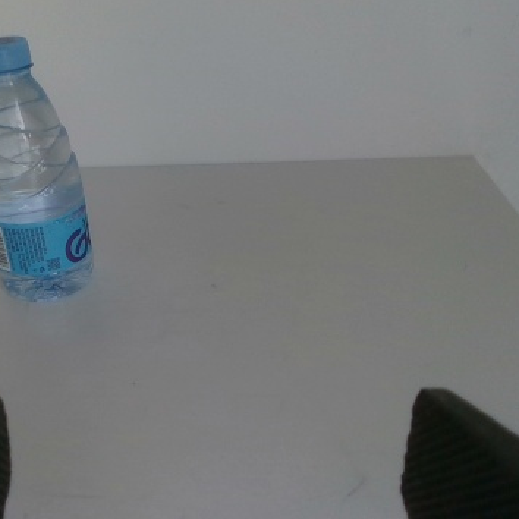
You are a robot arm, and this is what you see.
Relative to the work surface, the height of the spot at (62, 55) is 11.4 centimeters.
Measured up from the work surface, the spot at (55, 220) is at 6.7 centimeters.
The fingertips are 14.8 centimeters off the work surface.
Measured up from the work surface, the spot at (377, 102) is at 5.9 centimeters.
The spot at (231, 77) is 8.7 centimeters above the work surface.
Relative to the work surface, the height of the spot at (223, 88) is 7.8 centimeters.
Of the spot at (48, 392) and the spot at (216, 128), the spot at (48, 392) is lower.
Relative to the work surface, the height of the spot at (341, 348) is 0.0 centimeters.
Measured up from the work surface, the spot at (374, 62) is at 9.6 centimeters.
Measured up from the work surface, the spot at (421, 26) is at 12.5 centimeters.
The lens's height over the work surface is 23.3 centimeters.
